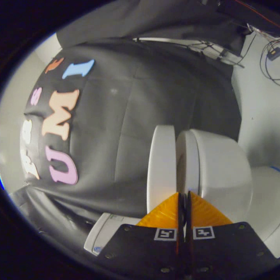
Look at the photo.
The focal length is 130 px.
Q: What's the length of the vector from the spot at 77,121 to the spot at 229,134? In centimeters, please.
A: 96.4cm
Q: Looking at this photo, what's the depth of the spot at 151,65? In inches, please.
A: 25.4in
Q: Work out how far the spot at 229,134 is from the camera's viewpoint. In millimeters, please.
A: 603mm
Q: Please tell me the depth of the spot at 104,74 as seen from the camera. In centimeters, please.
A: 71.1cm
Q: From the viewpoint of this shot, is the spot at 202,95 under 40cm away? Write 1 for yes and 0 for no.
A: 0
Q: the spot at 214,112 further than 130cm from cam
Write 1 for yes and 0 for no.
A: 0
